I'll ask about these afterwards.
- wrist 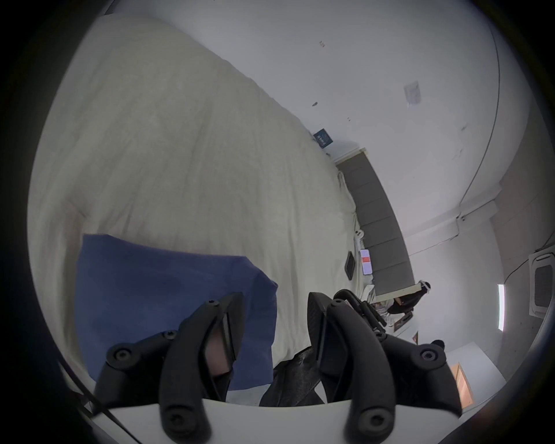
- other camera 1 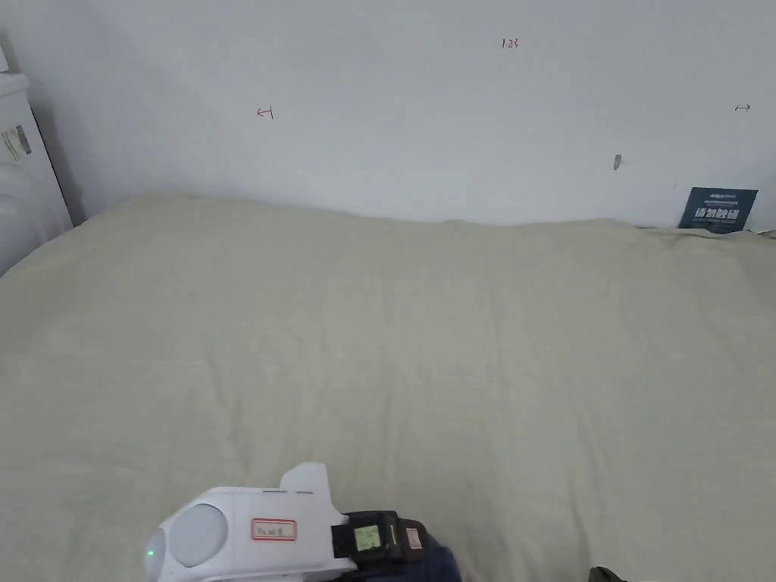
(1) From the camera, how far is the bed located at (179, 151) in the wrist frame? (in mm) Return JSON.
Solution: {"answer_mm": 219}
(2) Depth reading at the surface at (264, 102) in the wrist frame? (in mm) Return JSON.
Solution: {"answer_mm": 616}
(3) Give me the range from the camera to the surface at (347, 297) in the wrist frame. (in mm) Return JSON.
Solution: {"answer_mm": 226}
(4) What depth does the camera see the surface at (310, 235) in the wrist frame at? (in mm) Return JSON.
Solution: {"answer_mm": 483}
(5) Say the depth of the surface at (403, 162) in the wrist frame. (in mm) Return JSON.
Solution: {"answer_mm": 1446}
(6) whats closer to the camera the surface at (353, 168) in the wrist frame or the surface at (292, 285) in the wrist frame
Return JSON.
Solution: {"answer": "surface at (292, 285) in the wrist frame"}
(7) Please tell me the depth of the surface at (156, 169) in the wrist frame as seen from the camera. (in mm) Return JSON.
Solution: {"answer_mm": 181}
